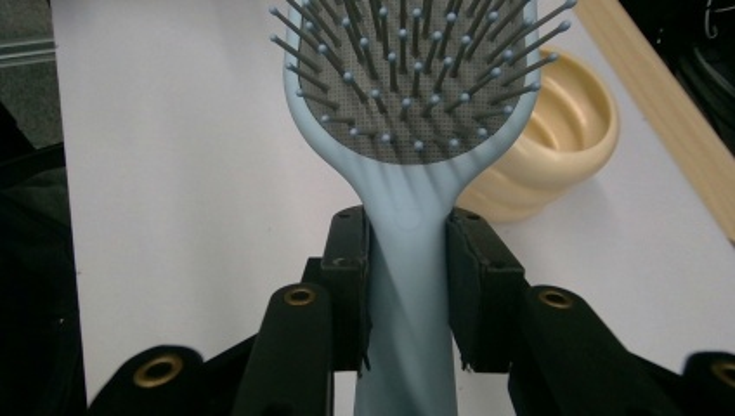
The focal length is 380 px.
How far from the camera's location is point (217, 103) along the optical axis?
0.316 m

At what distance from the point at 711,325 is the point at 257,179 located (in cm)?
37.7

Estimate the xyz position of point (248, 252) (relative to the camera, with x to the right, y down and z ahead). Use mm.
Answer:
(-86, 32, 274)

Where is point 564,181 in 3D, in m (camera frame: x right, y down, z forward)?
(0.120, -0.016, 0.229)

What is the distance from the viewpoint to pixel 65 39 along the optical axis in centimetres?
32.0

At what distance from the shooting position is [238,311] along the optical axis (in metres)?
0.259

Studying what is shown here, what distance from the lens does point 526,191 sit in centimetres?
24.8

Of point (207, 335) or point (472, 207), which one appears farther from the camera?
point (472, 207)

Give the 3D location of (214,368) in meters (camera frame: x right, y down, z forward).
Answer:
(-0.025, 0.026, 0.061)

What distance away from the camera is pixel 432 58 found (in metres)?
0.086

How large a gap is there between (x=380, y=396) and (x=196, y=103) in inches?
11.90

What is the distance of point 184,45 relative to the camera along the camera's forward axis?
0.332m

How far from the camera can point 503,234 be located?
11.95 inches

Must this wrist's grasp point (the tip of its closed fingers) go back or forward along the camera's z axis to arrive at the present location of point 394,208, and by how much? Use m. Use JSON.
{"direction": "back", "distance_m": 0.026}

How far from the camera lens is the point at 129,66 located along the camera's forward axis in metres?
0.318

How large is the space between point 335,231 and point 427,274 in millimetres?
23

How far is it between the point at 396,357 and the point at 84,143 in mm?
316

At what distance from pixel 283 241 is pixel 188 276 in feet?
0.228

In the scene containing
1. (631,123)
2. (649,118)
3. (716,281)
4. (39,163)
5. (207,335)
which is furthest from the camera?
(39,163)

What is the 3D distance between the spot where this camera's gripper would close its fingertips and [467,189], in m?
0.178

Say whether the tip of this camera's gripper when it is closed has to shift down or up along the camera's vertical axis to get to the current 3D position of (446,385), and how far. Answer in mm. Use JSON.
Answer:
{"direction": "down", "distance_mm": 32}

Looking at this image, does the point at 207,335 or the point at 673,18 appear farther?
the point at 673,18

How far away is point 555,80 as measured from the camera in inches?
10.25

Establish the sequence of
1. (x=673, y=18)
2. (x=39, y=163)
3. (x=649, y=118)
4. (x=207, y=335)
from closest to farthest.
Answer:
1. (x=207, y=335)
2. (x=649, y=118)
3. (x=39, y=163)
4. (x=673, y=18)

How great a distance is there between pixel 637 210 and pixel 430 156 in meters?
0.327

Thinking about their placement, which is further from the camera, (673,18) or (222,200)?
(673,18)

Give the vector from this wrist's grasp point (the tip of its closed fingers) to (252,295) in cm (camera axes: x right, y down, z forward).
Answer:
(-8.9, 5.5, 15.1)
